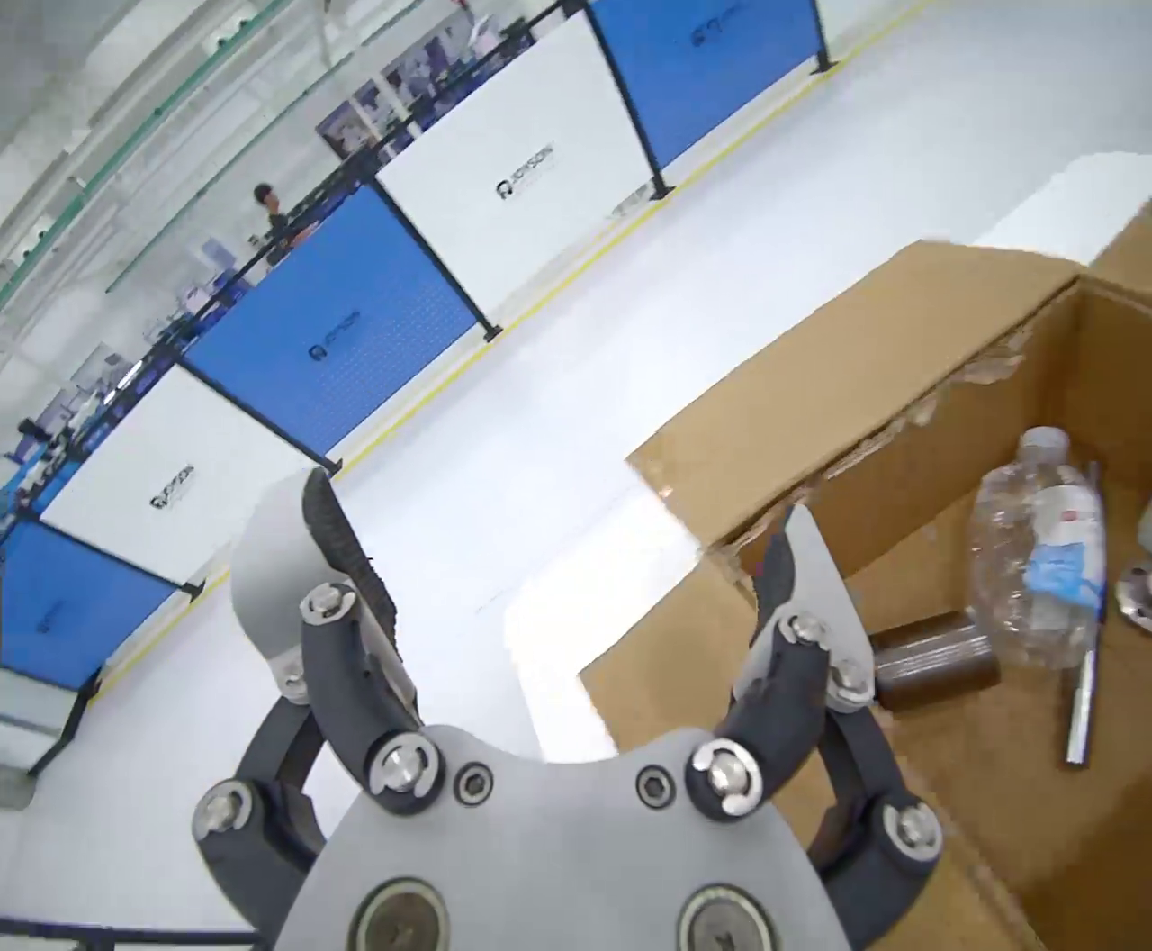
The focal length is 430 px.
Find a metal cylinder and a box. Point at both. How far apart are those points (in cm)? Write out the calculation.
Metal cylinder: at (933, 658), depth ≈ 27.6 cm
Box: at (877, 414), depth ≈ 27.4 cm
Gap in the image plane ≈ 16.9 cm
Depth gap = 27.6 - 27.4 = 0.2 cm
Straight-line distance = √(gap in the image plane² + depth gap²) = √(16.9² + 0.2²) = 16.9 cm
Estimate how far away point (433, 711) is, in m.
1.316
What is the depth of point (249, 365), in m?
2.405
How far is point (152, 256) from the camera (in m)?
6.175
